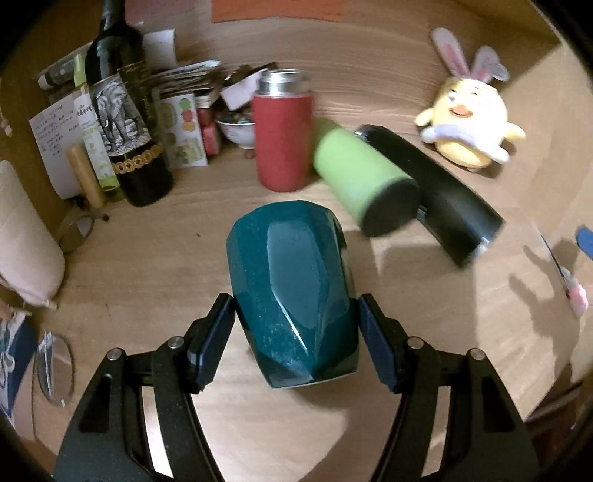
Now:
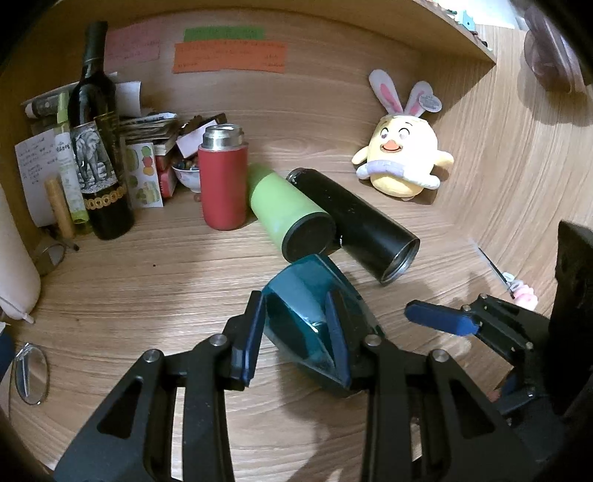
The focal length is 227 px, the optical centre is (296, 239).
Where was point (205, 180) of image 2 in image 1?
[261, 132]
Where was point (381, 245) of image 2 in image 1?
[466, 222]
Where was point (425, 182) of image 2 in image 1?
[495, 154]
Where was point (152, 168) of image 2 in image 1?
[194, 123]
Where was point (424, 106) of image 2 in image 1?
[492, 73]
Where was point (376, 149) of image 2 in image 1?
[444, 112]
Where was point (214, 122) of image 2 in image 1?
[266, 70]
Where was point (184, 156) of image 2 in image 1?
[231, 108]
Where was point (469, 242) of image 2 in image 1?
[532, 227]
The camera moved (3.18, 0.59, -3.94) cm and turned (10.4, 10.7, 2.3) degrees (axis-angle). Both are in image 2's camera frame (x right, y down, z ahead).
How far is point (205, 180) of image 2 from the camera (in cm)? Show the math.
In image 1: (261, 132)
Lens distortion: too large to triangulate
Estimated depth ~ 24.4 cm
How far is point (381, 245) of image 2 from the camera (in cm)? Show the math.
In image 1: (466, 222)
Lens distortion: too large to triangulate
Estimated depth ~ 21.6 cm
